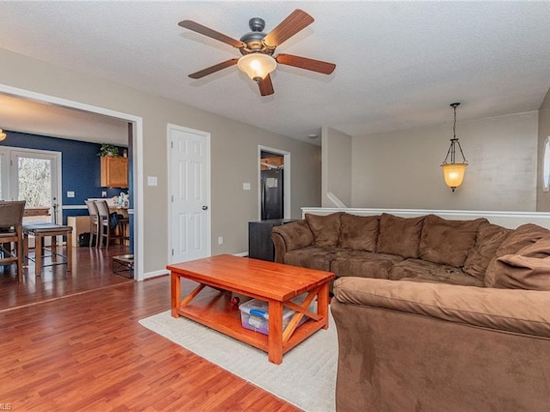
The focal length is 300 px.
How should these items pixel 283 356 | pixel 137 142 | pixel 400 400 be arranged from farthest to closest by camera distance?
pixel 137 142
pixel 283 356
pixel 400 400

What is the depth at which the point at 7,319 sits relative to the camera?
2.54m

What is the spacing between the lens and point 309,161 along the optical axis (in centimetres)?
707

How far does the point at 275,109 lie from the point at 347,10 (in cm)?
244

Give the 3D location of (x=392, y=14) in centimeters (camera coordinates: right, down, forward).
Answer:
(86, -140, 215)

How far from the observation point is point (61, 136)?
657 cm

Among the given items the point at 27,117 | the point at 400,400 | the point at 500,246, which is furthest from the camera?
the point at 27,117

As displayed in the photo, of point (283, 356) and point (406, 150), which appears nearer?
point (283, 356)

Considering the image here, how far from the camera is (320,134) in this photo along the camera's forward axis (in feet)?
20.3

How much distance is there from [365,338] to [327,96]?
338 cm

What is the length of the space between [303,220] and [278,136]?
2588mm

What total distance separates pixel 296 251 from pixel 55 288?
2769 mm

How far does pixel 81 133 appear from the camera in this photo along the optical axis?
6275 mm

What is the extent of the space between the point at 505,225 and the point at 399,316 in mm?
2879

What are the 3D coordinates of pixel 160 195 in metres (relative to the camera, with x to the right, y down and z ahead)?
(-1.55, -0.14, 4.04)

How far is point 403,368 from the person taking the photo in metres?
1.04

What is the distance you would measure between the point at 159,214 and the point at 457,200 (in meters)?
4.92

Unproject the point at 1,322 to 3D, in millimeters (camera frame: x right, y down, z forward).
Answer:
(-2259, 964, 2483)

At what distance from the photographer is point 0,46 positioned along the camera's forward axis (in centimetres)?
274

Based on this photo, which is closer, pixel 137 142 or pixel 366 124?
pixel 137 142

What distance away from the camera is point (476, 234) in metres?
2.83

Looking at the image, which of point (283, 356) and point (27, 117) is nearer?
point (283, 356)

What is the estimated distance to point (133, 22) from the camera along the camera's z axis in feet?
7.56
